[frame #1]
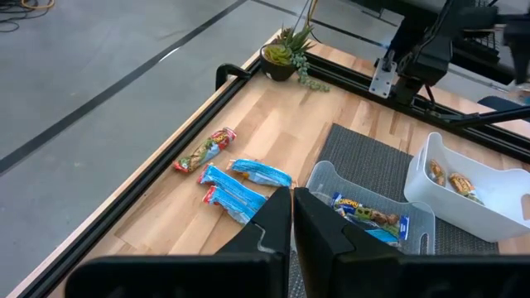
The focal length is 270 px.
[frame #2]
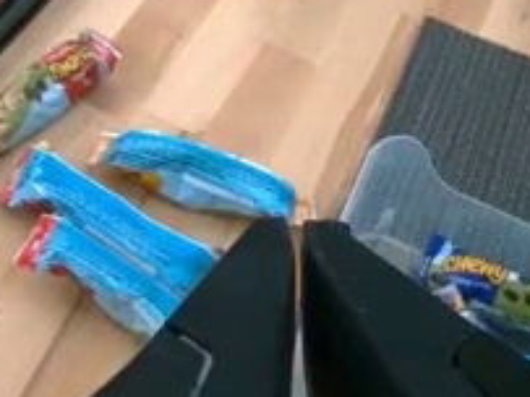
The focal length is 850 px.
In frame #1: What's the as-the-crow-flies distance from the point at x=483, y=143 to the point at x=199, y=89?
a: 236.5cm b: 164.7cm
b
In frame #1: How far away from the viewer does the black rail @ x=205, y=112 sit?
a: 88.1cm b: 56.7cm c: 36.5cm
b
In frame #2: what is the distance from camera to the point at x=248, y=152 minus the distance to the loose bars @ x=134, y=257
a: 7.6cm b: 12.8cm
a
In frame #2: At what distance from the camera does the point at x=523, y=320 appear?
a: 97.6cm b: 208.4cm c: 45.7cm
c
